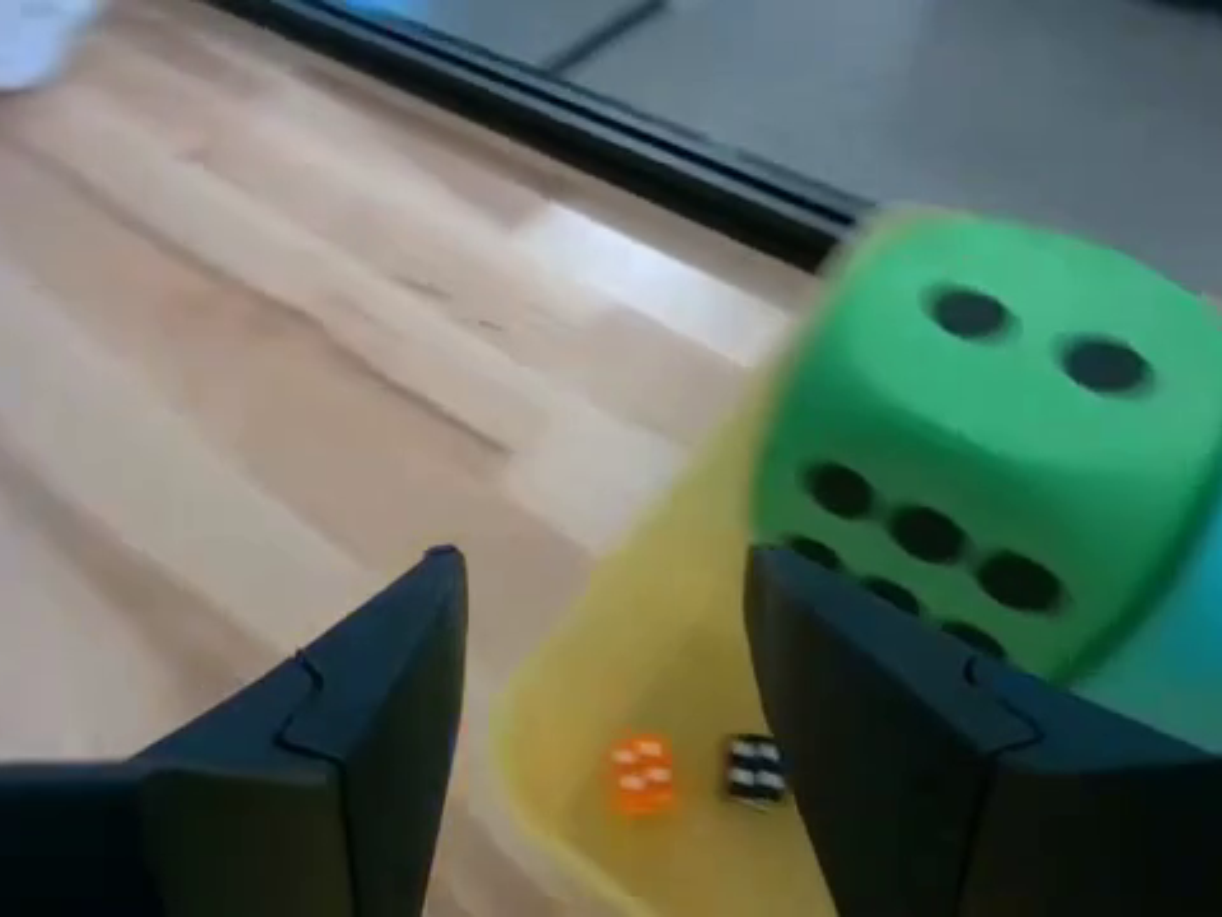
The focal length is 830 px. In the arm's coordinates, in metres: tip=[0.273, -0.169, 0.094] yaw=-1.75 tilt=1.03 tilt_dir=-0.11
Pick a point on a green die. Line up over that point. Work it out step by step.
Green die: at (986, 447)
Spot straight below the gripper: (643, 805)
Offset right in the picture ≈ 0.068 m
Offset up in the picture ≈ 0.043 m
Picture right, in the arm's axes = (cos(yaw), sin(yaw)) = (cos(-1.75), sin(-1.75)) = (-0.178, -0.984)
Picture up, in the arm's axes = (-sin(yaw), cos(yaw)) = (0.984, -0.178)
Move = offset right · picture right + offset up · picture up = 0.068 · (-0.178, -0.984) + 0.043 · (0.984, -0.178) = (0.030, -0.075) m
Goal = tip + move = (0.273, -0.169) + (0.030, -0.075) = (0.303, -0.244) m
Distance to move = √(0.030² + (-0.075)²) = 0.081 m
Lined up before moving (within 0.02 m)? 0.081 ≥ 0.02, so no
